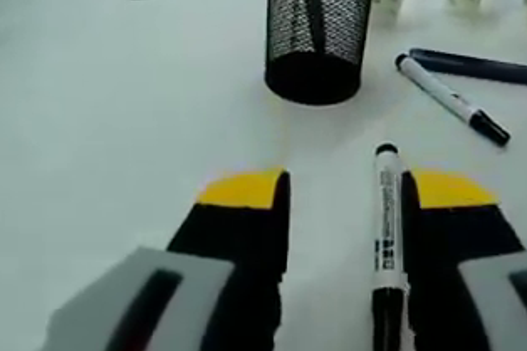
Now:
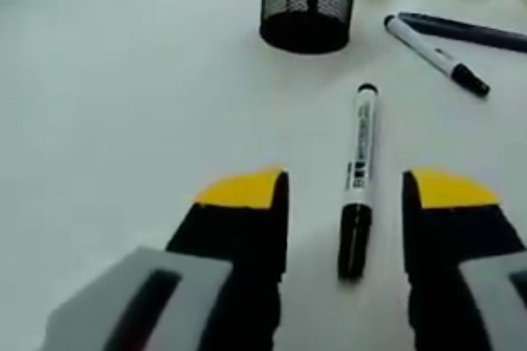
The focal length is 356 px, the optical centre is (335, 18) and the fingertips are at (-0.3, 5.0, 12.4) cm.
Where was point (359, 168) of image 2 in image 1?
[387, 247]
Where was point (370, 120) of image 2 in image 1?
[392, 187]
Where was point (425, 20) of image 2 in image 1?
[437, 58]
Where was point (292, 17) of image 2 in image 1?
[299, 59]
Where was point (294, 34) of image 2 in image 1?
[302, 81]
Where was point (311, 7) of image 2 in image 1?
[318, 49]
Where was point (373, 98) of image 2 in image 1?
[394, 161]
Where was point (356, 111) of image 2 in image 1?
[378, 178]
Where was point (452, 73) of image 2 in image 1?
[470, 119]
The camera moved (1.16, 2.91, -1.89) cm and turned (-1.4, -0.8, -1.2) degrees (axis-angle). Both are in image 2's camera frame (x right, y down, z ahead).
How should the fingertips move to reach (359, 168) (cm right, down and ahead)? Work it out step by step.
In image 1: (387, 247)
Lens distortion: too large to triangulate
Depth by eye ~ 16.3 cm
Right of the camera ~ 1.2 cm
Down from the camera ~ 7.4 cm
Offset = (right, down, depth) - fingertips = (1.2, 7.4, 16.3) - (-0.3, 5.0, 12.4) = (1.5, 2.4, 3.9) cm
Between the fingers? no
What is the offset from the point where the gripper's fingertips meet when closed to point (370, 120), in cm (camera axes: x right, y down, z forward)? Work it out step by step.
In image 1: (392, 187)
Lens distortion: too large to triangulate
Depth by eye ~ 20.0 cm
Right of the camera ~ 2.0 cm
Down from the camera ~ 5.9 cm
Offset = (right, down, depth) - fingertips = (2.0, 5.9, 20.0) - (-0.3, 5.0, 12.4) = (2.3, 0.9, 7.6) cm
Between the fingers? no
